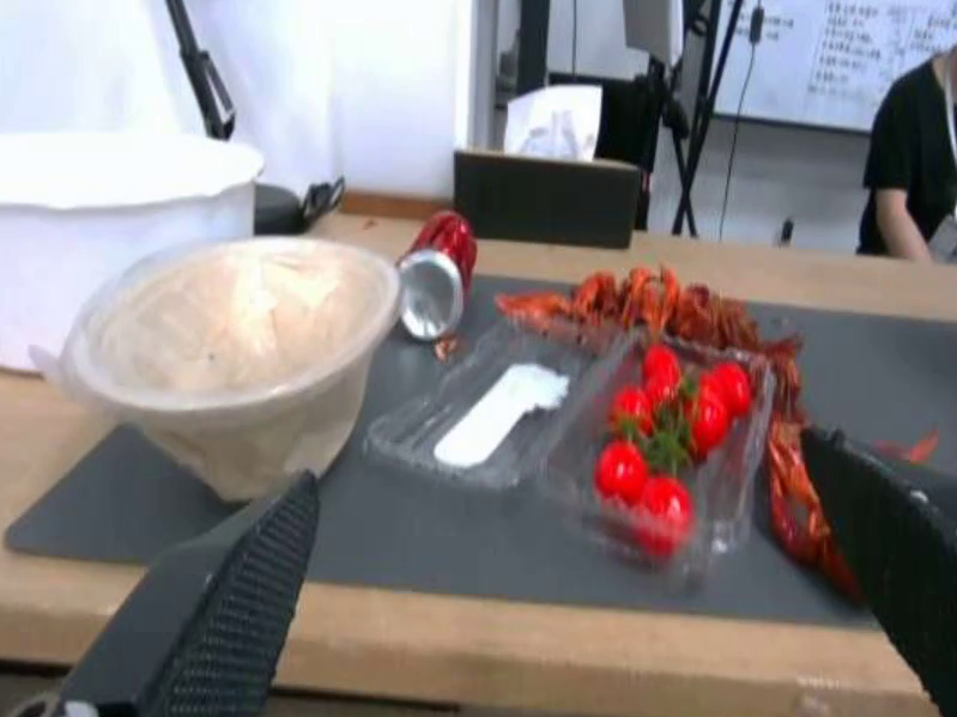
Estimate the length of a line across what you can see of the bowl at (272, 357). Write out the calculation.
Actual span ≈ 14.3 cm
Edge pixels: (136, 265), (358, 415)
Span in pixels = √((358 − 136)² + (415 − 265)²) = 268 px
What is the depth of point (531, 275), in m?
0.644
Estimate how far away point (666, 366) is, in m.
0.395
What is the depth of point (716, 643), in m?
0.253
